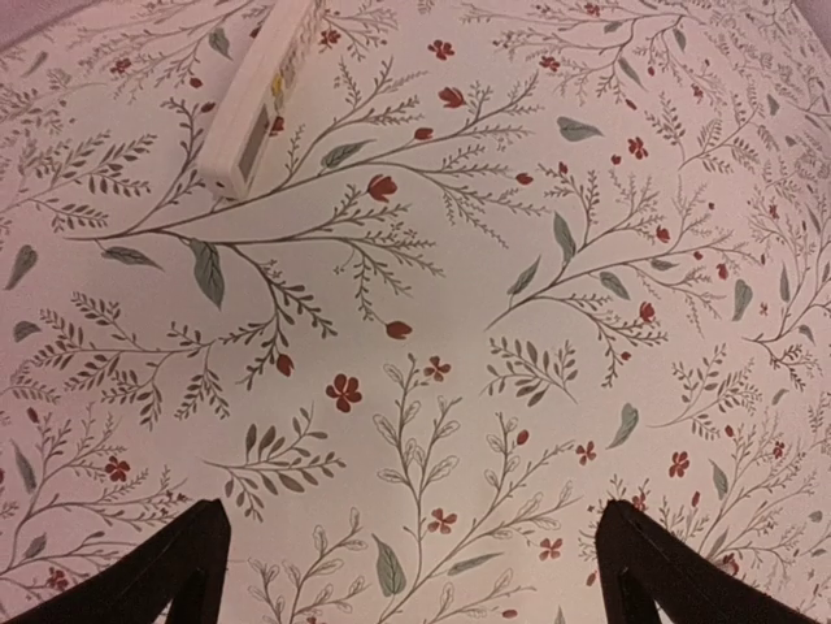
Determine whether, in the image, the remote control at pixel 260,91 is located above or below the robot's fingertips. above
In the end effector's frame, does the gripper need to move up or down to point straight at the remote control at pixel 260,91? up
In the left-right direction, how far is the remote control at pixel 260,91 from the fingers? 0.075 meters left
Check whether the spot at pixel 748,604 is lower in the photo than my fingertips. yes
